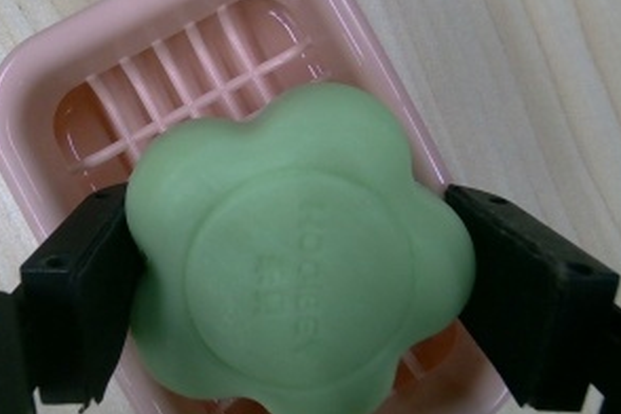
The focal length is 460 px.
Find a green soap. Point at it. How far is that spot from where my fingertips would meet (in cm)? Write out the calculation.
Where the fingertips would meet: at (282, 203), depth ≈ 11.2 cm
Green soap: at (311, 254), depth ≈ 6.6 cm
Forward = object depth - fingertip depth = 6.6 - 11.2 = -4.6 cm
Right of the fingertips ≈ 0.1 cm
Down from the fingertips ≈ 0.5 cm
Straight-line distance = √(forward² + right² + down²) = √((-4.6)² + 0.1² + 0.5²) = 4.6 cm
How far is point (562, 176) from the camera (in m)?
0.14
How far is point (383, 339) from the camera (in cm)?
6.9
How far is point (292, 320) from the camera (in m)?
0.07
